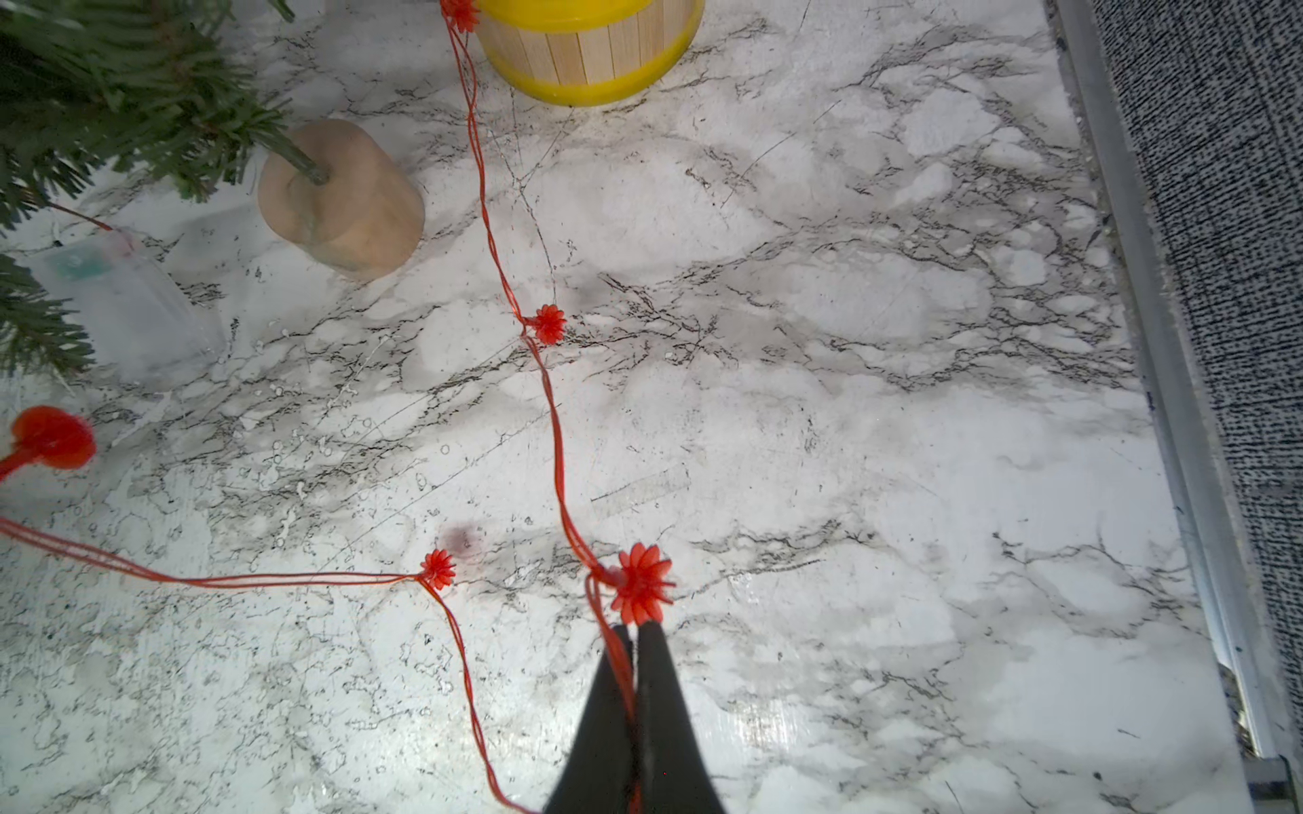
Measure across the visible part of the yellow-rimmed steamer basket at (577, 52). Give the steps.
True size ~ 12.8 cm
Edge pixels: (486, 52), (683, 52)
Apparent size = 683 - 486 = 197 px
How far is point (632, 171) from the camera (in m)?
0.300
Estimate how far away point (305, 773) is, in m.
0.250
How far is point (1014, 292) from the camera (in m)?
0.272
